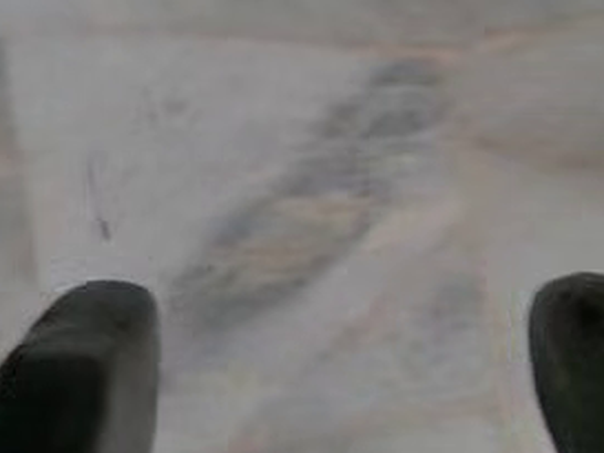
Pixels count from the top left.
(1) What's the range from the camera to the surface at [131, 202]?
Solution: That's 67.2cm.
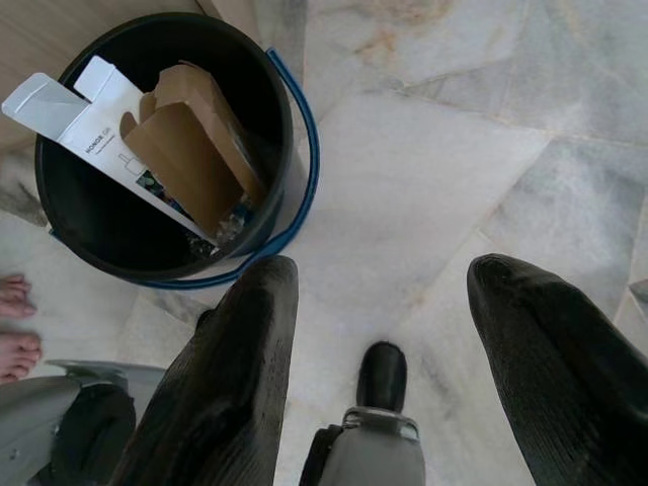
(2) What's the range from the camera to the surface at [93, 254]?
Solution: That's 42.5cm.
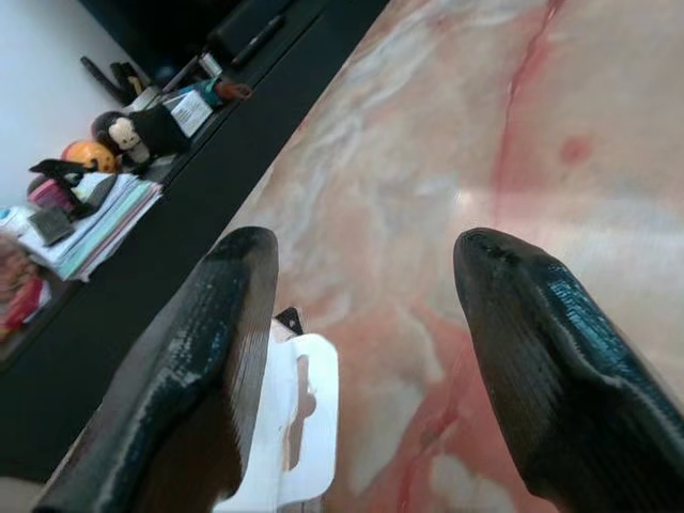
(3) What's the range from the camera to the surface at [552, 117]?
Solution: That's 17.5cm.
